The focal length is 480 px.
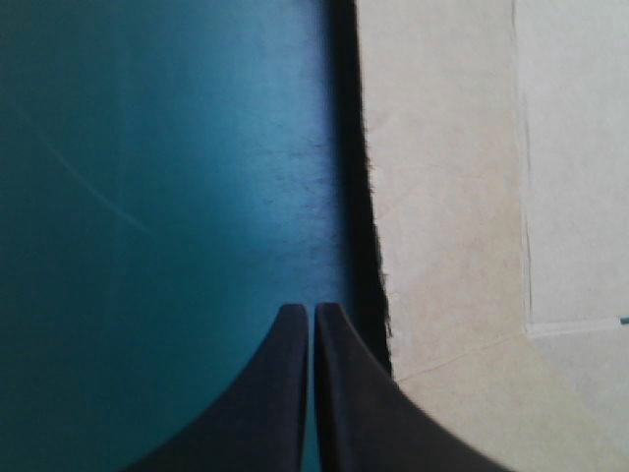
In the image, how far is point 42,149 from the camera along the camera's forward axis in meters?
0.217

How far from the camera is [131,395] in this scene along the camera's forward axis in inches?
8.99

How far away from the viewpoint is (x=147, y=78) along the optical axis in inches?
8.75

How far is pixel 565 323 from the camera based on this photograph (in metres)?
0.264

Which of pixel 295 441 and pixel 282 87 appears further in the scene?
pixel 282 87

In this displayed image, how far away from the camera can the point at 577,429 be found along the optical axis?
26.8 cm

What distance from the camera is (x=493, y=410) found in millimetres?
256

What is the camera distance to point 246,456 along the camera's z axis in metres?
0.060

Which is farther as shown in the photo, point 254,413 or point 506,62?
point 506,62

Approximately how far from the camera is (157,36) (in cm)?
22.1

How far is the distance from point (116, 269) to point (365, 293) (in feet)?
0.391

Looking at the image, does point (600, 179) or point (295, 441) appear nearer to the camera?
point (295, 441)

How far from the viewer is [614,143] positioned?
0.263 meters

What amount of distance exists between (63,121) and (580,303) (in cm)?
27.4

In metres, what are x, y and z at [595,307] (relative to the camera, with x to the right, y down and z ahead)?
(0.154, 0.052, 0.266)

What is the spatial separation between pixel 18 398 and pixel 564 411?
274 millimetres

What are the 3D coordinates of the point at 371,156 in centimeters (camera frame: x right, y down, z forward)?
(3.1, -2.7, 23.9)

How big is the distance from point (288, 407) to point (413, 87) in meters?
0.199

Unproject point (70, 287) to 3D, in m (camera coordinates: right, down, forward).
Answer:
(-0.109, 0.035, 0.222)

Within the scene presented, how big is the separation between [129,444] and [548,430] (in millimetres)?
216

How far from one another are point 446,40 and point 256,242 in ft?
0.453
